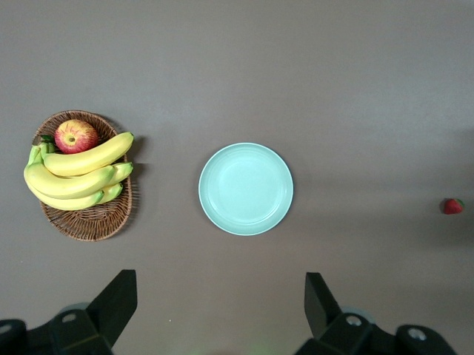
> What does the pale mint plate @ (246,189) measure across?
0.202 meters
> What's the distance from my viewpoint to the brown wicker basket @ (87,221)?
0.640 meters
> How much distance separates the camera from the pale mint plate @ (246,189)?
0.624 meters
